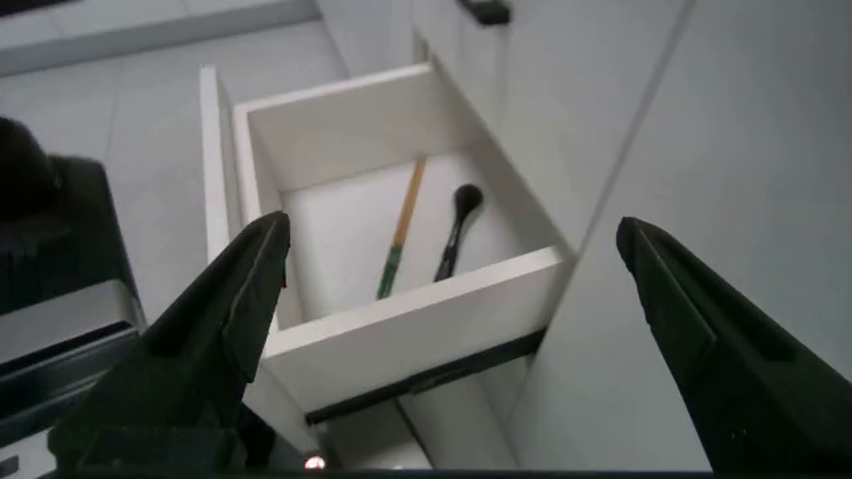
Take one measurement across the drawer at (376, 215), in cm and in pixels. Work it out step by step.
Real size ≈ 34.7 cm
Edge pixels: (334, 84), (426, 372)
Size in the image = √((426 − 334)² + (372 − 84)²) = 302 px
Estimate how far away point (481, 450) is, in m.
0.689
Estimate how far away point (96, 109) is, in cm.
138.6
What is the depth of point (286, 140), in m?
0.546
